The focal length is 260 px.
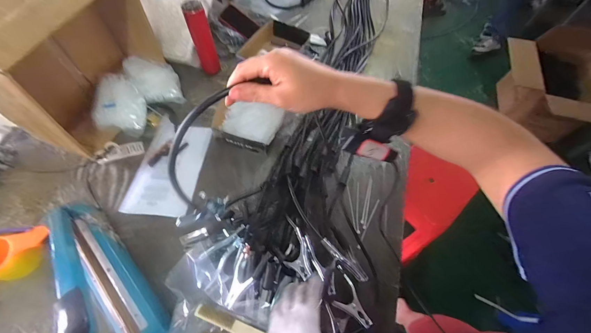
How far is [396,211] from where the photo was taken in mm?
733

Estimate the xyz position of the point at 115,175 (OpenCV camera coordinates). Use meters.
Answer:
(-0.514, 0.025, 0.754)

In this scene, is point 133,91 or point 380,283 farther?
point 133,91

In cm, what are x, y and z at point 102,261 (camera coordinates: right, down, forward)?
(-41.3, 20.3, 56.8)

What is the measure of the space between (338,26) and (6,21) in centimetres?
99.2

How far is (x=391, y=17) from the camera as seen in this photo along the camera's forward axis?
1135 millimetres

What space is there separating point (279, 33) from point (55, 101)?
0.74 m

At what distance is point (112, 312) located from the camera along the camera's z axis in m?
0.53

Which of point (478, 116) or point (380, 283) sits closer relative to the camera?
point (478, 116)

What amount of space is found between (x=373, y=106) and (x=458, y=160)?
0.14m

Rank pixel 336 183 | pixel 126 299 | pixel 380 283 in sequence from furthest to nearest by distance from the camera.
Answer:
pixel 336 183 → pixel 380 283 → pixel 126 299

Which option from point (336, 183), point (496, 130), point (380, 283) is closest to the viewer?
point (496, 130)

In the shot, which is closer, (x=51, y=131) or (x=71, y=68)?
(x=51, y=131)

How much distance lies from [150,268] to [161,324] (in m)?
0.15

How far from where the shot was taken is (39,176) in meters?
0.74

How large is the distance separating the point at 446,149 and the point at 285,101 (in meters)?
0.20

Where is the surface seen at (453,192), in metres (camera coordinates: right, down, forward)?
(0.528, 0.087, 0.884)

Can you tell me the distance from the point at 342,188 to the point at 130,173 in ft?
1.98

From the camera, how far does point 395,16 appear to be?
3.716ft

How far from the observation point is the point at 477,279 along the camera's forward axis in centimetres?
115.1

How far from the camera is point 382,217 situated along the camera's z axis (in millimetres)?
737

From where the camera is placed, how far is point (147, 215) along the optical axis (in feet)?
2.25

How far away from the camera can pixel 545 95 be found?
168.6 centimetres
